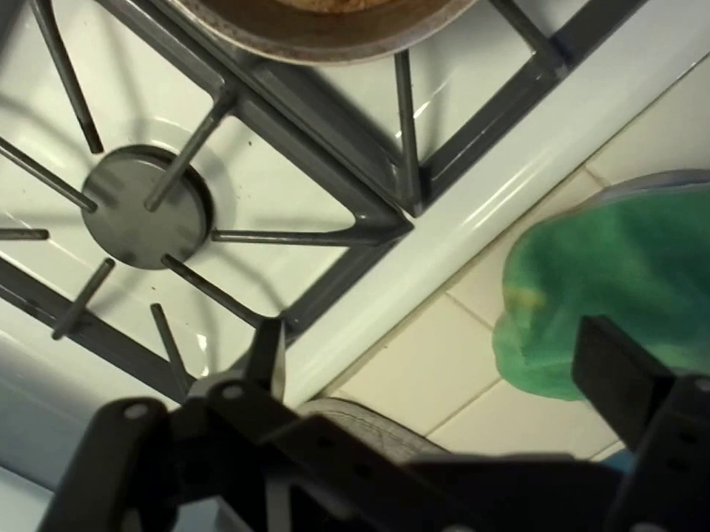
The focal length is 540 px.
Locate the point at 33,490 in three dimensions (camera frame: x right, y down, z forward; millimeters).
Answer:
(-190, 133, 312)

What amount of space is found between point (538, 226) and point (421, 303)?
92 mm

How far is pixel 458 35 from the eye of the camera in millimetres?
292

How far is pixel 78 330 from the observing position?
387 millimetres

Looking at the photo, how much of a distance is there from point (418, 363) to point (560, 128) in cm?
17.7

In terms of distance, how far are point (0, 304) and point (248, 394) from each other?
351 millimetres

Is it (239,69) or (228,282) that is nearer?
(239,69)

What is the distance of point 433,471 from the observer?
0.093 m

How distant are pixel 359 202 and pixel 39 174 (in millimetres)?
186

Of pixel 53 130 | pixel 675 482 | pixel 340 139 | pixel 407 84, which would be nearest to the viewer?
pixel 675 482

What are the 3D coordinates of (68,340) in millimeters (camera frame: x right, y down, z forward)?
(-212, 56, 392)

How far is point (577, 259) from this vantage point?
30.5cm

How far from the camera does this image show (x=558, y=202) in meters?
0.326

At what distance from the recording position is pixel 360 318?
37.3 centimetres

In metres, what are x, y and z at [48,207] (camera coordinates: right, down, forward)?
(-0.206, -0.039, 0.356)

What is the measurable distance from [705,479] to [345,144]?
26.2 centimetres

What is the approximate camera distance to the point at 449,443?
41.9cm

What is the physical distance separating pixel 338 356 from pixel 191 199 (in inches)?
5.89

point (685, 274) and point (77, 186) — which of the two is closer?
point (685, 274)

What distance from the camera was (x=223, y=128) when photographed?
0.322m

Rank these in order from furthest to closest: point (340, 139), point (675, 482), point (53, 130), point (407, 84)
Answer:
1. point (53, 130)
2. point (340, 139)
3. point (407, 84)
4. point (675, 482)

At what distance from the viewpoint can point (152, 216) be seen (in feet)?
1.109

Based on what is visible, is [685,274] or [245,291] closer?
[685,274]
